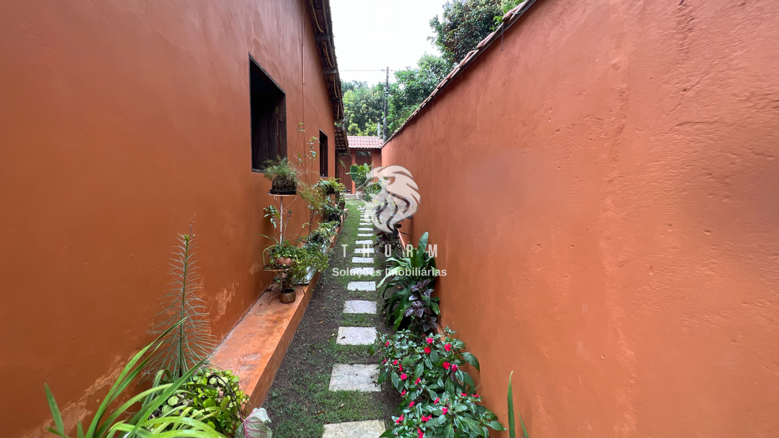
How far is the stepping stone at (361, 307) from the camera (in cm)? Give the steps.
Edge pixels: (344, 306), (376, 307)
True span ~ 37.7 cm
Span in pixels = sqrt((376 - 344)**2 + (307 - 306)**2) = 32 px
Focal length ~ 290 px
Depth = focal length * true span / span in pixels = 290 * 37.7 / 32 = 341.7 cm
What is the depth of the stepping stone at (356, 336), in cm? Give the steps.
Edge pixels: (337, 335), (376, 336)
True span ~ 37.3 cm
Span in pixels = sqrt((376 - 337)**2 + (336 - 335)**2) = 39 px
Depth = focal length * true span / span in pixels = 290 * 37.3 / 39 = 277.4 cm
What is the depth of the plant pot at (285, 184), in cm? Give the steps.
Edge pixels: (272, 185), (297, 185)
True span ~ 24.9 cm
Span in pixels = 297 - 272 = 25 px
Depth = focal length * true span / span in pixels = 290 * 24.9 / 25 = 288.8 cm
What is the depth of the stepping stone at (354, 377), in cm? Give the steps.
Edge pixels: (329, 385), (380, 385)
True span ~ 39.4 cm
Span in pixels = 380 - 329 = 51 px
Depth = focal length * true span / span in pixels = 290 * 39.4 / 51 = 224.0 cm
